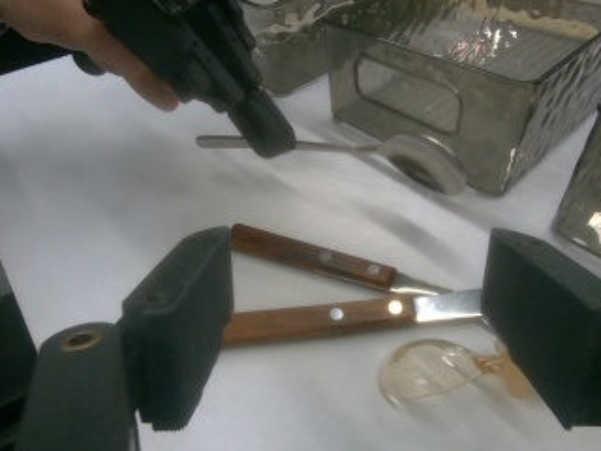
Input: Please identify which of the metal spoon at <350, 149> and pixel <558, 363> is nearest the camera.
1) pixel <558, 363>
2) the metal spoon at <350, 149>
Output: 1
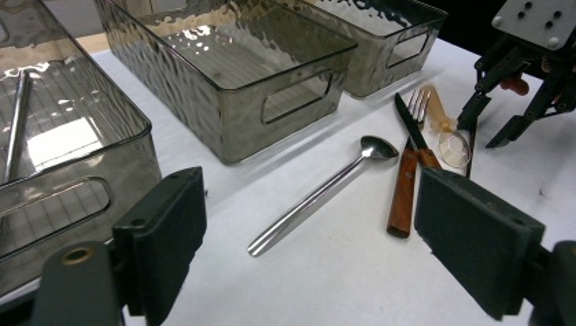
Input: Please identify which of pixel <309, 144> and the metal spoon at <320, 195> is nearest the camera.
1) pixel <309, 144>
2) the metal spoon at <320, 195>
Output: 2
